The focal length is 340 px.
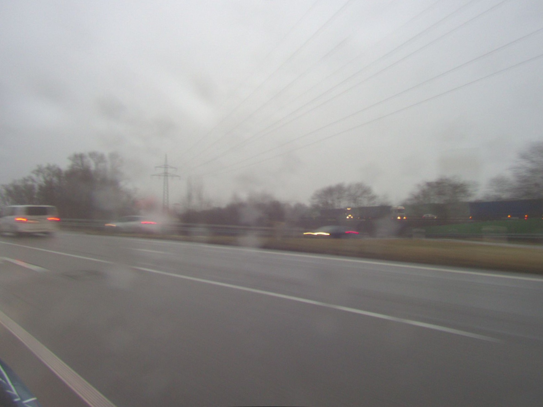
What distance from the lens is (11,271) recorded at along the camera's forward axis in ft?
28.2

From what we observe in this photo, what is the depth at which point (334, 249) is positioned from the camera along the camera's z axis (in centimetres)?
1176

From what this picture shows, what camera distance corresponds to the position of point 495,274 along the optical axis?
7.45 meters

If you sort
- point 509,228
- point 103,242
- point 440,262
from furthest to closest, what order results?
1. point 509,228
2. point 103,242
3. point 440,262

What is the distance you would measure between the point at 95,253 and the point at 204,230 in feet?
78.7

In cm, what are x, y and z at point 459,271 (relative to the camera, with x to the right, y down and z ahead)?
(446, 157, 806)

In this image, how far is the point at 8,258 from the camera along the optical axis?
11.2m

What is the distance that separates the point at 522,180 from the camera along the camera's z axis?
31.2 metres

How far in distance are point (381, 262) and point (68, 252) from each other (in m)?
11.3

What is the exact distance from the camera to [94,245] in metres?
15.2

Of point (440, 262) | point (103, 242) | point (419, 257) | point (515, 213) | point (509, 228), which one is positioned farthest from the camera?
point (515, 213)

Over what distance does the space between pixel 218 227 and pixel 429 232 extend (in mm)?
37681

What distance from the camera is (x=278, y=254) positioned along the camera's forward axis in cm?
1138

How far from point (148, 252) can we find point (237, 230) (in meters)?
23.4

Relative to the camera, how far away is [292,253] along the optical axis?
1147cm

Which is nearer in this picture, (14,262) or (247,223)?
(14,262)

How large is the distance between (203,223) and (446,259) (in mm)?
31371

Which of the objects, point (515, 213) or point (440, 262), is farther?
point (515, 213)

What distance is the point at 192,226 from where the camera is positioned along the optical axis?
1437 inches

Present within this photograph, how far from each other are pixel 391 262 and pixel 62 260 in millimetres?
9848

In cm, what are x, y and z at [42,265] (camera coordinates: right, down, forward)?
(-645, 170, 954)

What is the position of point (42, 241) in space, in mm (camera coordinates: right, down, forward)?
(-12486, 1997, 18426)

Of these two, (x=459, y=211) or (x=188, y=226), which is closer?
(x=459, y=211)
